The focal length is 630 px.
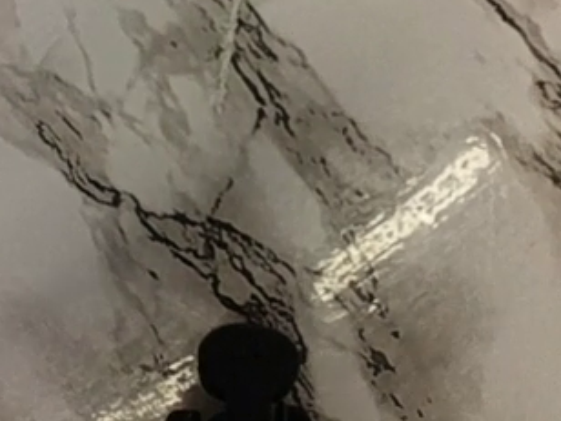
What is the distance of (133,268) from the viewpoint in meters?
0.105

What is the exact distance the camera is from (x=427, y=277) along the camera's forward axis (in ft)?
0.348

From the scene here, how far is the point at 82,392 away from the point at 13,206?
0.035 m

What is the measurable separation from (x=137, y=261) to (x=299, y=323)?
0.096ft

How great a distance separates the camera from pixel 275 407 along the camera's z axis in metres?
0.093

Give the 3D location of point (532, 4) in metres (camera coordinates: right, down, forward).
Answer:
(0.050, -0.038, 0.111)

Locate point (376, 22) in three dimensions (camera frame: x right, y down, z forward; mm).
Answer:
(18, -34, 110)

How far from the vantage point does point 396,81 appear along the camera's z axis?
0.109 m

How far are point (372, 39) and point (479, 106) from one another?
23 mm

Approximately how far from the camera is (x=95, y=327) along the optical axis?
0.340ft

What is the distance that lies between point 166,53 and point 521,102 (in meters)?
0.066

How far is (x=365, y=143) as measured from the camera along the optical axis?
0.108 m

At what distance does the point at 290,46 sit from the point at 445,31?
29mm

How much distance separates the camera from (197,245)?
0.346 feet

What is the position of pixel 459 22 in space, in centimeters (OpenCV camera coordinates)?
(3.4, -3.4, 11.0)

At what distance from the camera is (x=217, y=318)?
0.343 ft

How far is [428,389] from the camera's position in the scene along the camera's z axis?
10.4 centimetres

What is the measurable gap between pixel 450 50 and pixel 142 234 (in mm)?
64
